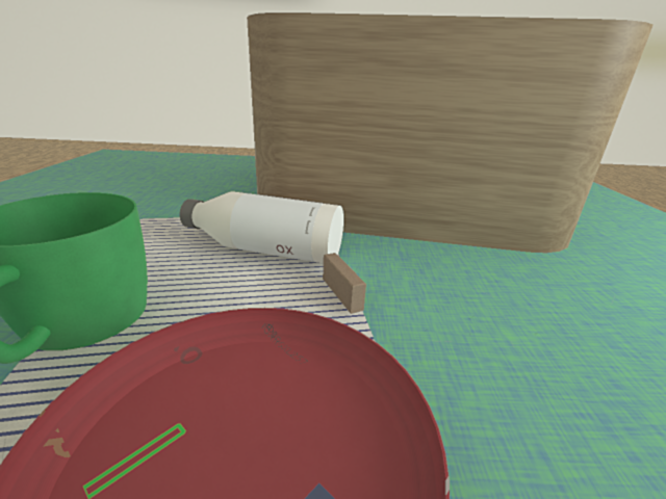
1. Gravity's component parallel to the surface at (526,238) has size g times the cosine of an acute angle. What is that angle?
0 degrees.
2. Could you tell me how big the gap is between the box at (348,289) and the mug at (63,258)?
14 centimetres.
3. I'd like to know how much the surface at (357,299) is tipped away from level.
90 degrees.
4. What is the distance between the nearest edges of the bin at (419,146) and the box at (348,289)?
10 centimetres.
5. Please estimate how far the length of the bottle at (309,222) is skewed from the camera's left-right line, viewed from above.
16 degrees.
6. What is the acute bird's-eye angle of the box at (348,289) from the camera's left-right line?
65 degrees.
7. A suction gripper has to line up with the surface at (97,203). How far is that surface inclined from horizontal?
90 degrees.
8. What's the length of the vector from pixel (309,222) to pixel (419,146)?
14 centimetres.
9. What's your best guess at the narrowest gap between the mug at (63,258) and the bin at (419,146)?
17 centimetres.
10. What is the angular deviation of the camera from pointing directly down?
63 degrees.
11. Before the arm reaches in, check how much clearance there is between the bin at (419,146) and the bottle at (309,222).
4 centimetres.
